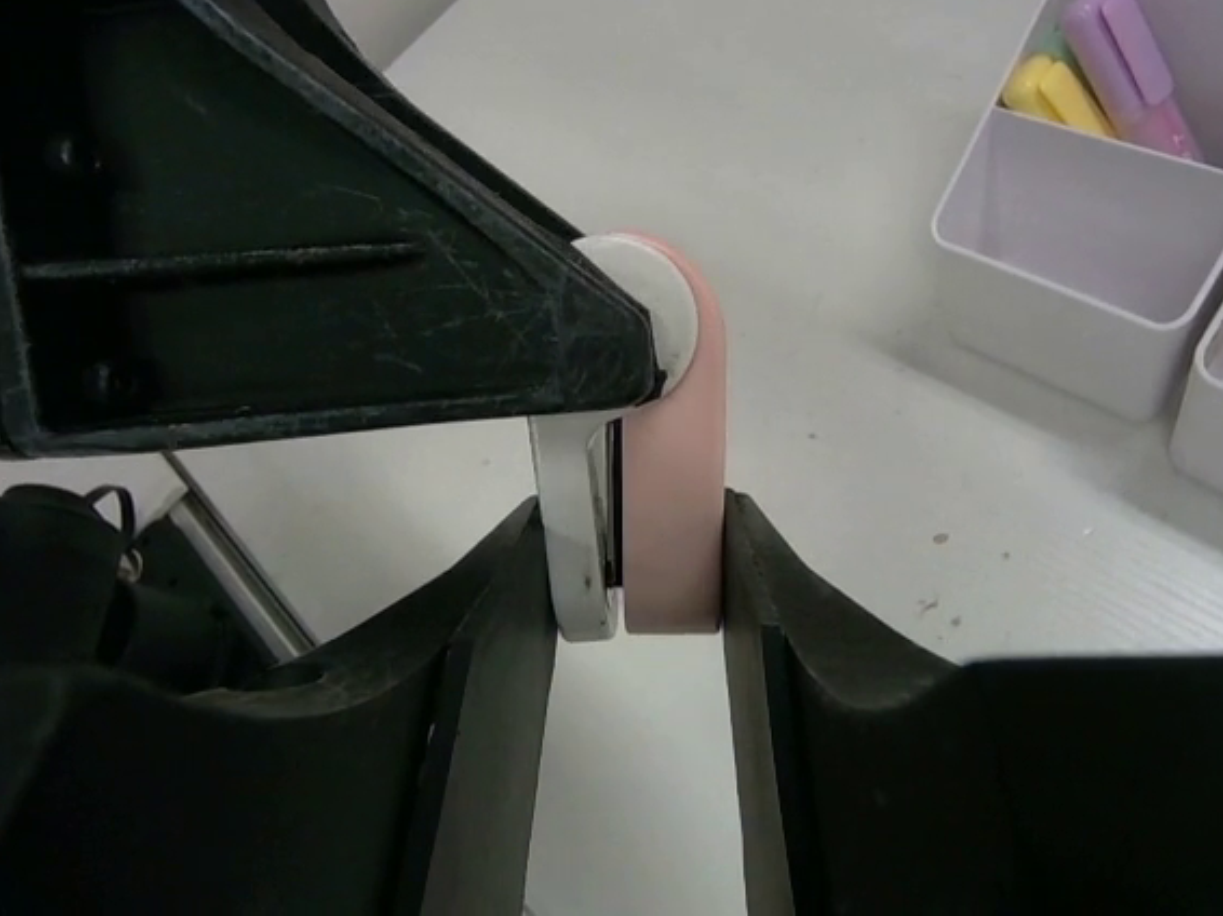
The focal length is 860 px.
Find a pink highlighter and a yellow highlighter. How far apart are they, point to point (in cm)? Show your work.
Pink highlighter: at (1107, 31), depth ≈ 28.4 cm
Yellow highlighter: at (1044, 89), depth ≈ 29.7 cm
Gap across the image ≈ 2.2 cm
Depth gap = 29.7 - 28.4 = 1.3 cm
Straight-line distance = sqrt(gap across the image^2 + depth gap^2) = sqrt(2.2^2 + 1.3^2) = 2.6 cm
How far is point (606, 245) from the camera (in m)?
0.121
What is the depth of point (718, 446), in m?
0.126
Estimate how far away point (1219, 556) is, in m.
0.295
